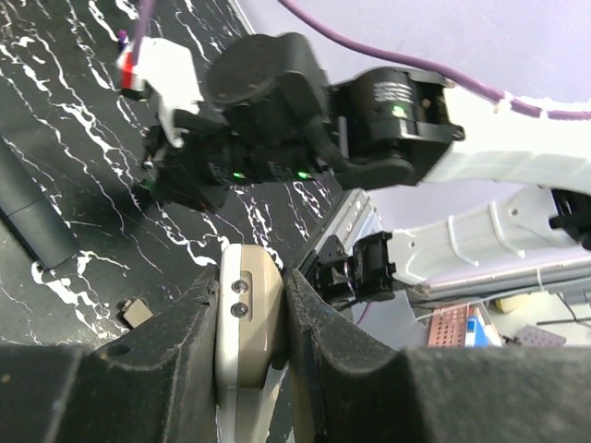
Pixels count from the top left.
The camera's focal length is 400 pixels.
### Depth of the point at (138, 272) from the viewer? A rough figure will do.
The point at (138, 272) sits about 40 cm away.

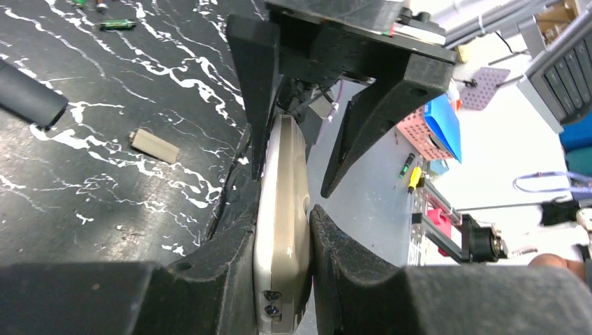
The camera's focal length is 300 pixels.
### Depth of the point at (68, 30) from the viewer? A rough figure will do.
The point at (68, 30) sits about 33 cm away.

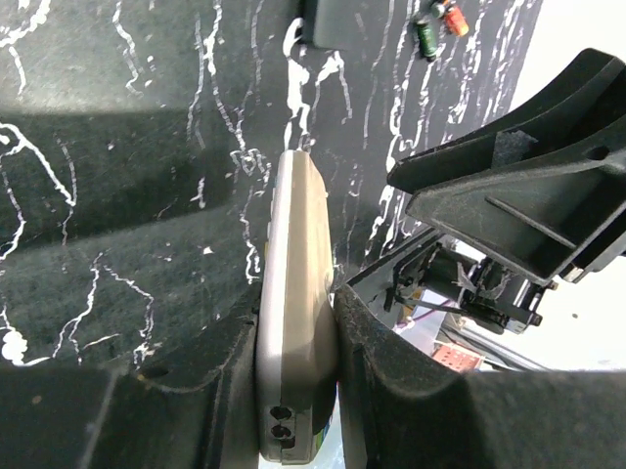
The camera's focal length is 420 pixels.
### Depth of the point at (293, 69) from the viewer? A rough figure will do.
The point at (293, 69) sits about 23 cm away.

